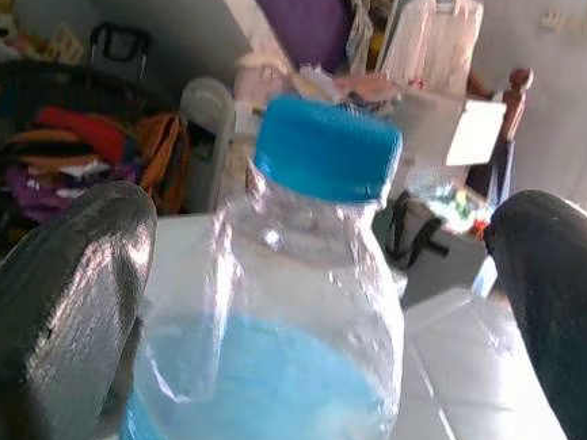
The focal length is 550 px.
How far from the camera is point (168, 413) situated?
12.5 centimetres

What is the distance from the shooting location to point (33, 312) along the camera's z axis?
0.062 metres

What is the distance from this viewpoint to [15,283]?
64 mm

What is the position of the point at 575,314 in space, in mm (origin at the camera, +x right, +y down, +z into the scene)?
(38, 13, 77)

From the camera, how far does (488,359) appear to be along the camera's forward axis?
1.785 feet

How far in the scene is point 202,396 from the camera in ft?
0.406

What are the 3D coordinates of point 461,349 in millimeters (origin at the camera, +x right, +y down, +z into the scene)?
(163, 126, 548)

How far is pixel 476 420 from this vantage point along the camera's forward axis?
1.440ft

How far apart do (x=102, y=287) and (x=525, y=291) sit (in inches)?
2.51

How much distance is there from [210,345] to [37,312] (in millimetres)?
67

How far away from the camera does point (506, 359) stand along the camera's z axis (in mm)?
557

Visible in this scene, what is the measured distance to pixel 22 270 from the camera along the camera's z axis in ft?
0.217

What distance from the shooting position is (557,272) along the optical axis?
0.267 feet

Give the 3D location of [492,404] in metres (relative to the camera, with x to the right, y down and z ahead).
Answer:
(0.163, 0.150, 0.466)
